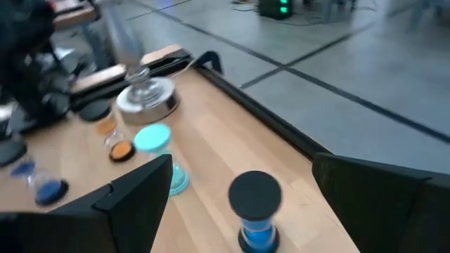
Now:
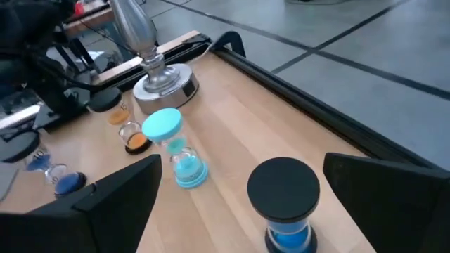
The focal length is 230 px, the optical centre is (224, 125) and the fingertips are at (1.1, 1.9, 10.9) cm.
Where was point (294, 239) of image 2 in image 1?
[261, 236]
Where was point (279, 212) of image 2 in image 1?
[253, 212]
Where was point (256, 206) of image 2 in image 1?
[235, 208]
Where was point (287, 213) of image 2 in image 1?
[259, 212]
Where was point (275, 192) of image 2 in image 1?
[250, 198]
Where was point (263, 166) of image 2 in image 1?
[241, 177]
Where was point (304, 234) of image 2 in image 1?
[270, 232]
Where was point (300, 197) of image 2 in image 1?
[269, 201]
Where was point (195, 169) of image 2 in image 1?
[178, 178]
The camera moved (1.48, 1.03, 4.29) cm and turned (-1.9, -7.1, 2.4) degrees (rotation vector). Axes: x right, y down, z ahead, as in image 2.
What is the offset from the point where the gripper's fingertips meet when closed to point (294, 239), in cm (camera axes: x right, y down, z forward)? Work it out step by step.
Match in image 1: (261, 236)
Lens distortion: small
Without the rotation = (261, 236) rotated by (1.9, 7.1, -2.4) degrees = (295, 228)
Disparity in y = 228 - 239 = -11 px
Pixels from centre = 228 - 125 = 103 px
Depth = (focal length · move down - pixels from centre · move ahead) / disparity = (230 · 1.03 - 103 · 4.29) / (-11) = (236.9 - 441.87) / (-11) = -204.97 / (-11) = 18.6 cm
Right of the camera ≈ 5.8 cm
Down from the camera ≈ 9.3 cm
From the fingertips = (right, down, depth) - fingertips = (5.8, 9.3, 18.6) - (1.1, 1.9, 10.9) = (4.7, 7.4, 7.7) cm
If I closed now, would that point be between the fingertips? no
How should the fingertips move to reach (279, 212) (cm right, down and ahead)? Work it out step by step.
Match in image 1: (253, 212)
Lens distortion: small
Without the rotation = (253, 212) rotated by (1.9, 7.1, -2.4) degrees = (286, 203)
Disparity in y = 203 - 212 = -9 px, too small to triangulate
Estimated depth ≈ 13.7 cm
Right of the camera = (x - centre x) · depth / focal length = (279 - 224) · 13.7 / 230 = 3.3 cm
Down from the camera = (y - centre y) · depth / focal length = (212 - 125) · 13.7 / 230 = 5.2 cm
From the fingertips = (right, down, depth) - fingertips = (3.3, 5.2, 13.7) - (1.1, 1.9, 10.9) = (2.2, 3.3, 2.8) cm
If I closed now, would that point be between the fingertips? no
